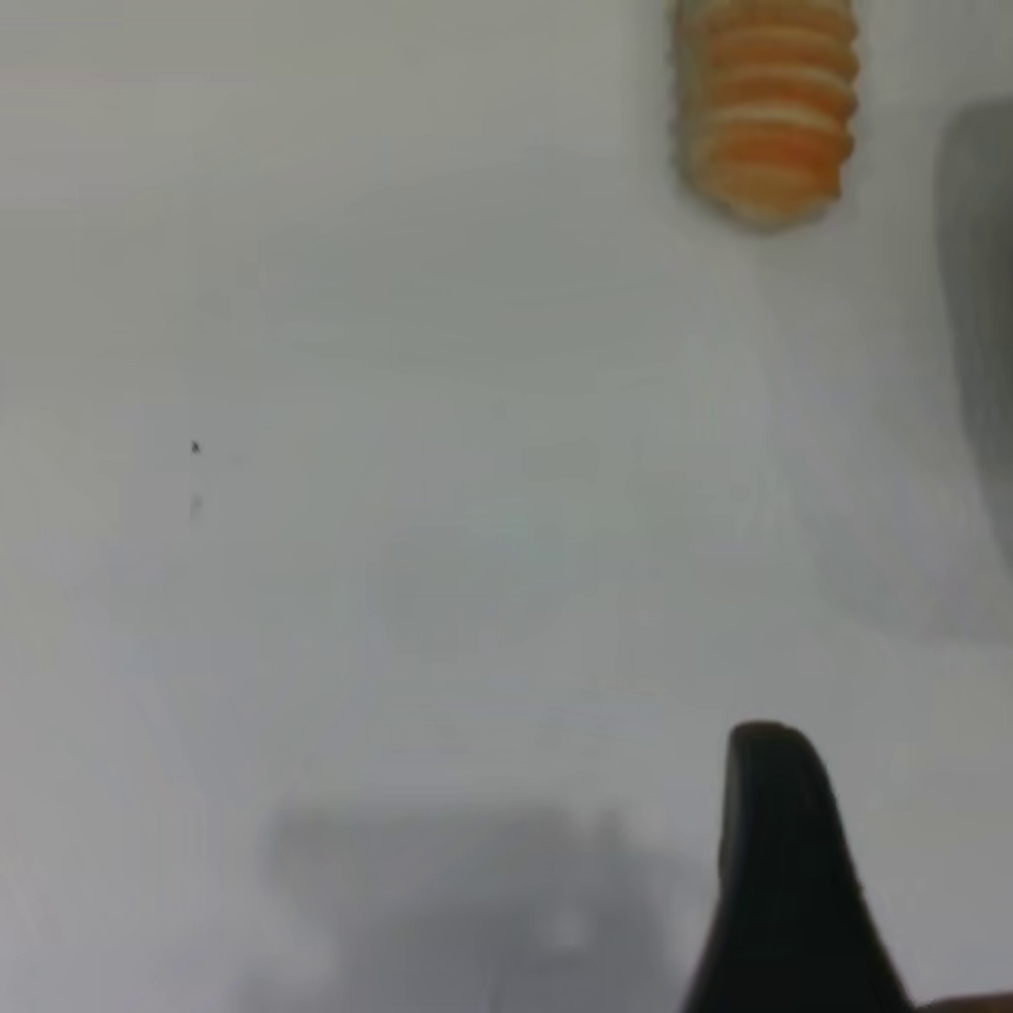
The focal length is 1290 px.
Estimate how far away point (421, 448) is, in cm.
46.3
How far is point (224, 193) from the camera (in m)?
0.48
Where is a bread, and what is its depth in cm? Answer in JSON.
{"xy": [769, 68], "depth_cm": 45.6}
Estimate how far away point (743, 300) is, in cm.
48.0
